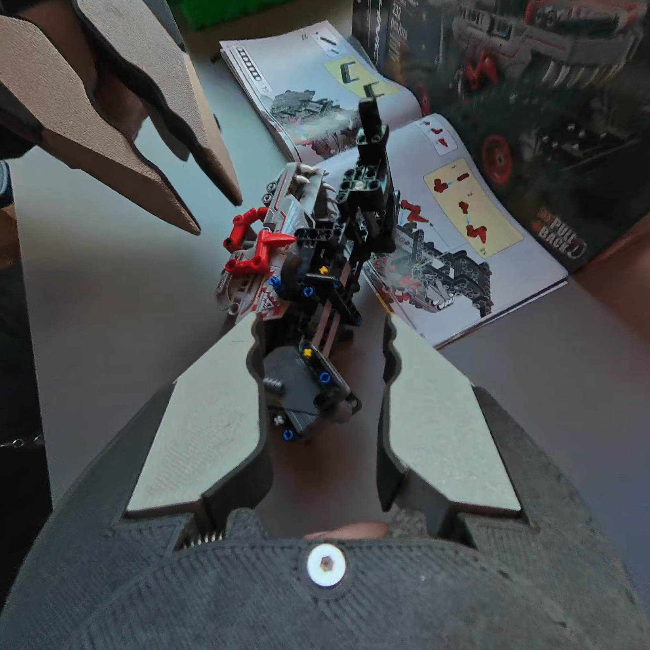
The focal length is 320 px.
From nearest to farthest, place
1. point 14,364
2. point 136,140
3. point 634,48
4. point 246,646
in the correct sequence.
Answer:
point 246,646
point 634,48
point 14,364
point 136,140

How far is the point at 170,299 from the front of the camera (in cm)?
24.3

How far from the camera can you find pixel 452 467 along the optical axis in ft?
0.221

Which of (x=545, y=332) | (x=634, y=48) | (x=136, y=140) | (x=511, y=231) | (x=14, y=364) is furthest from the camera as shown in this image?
(x=136, y=140)

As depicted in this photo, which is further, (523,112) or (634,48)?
(523,112)

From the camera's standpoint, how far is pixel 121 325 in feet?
0.773

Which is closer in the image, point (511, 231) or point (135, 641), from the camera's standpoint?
point (135, 641)

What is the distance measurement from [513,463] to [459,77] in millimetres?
287

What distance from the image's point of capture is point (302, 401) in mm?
153

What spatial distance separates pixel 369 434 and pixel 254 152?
0.268 m

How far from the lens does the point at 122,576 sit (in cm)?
4.9

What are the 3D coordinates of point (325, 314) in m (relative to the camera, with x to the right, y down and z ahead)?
(0.001, -0.004, 0.166)

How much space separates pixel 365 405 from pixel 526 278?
0.151 meters

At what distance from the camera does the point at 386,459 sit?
0.071 m

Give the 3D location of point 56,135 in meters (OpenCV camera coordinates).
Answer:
(-0.105, -0.073, 0.131)

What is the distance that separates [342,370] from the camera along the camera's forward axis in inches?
8.36

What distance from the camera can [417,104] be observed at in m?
0.301

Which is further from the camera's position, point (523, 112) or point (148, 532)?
point (523, 112)

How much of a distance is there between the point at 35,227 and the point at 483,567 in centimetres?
37.7

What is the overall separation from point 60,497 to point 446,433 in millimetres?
232

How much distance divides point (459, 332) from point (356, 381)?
0.080 meters

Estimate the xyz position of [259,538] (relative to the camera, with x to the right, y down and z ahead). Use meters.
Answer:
(-0.011, 0.038, 0.054)

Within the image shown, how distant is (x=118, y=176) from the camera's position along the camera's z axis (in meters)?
0.140
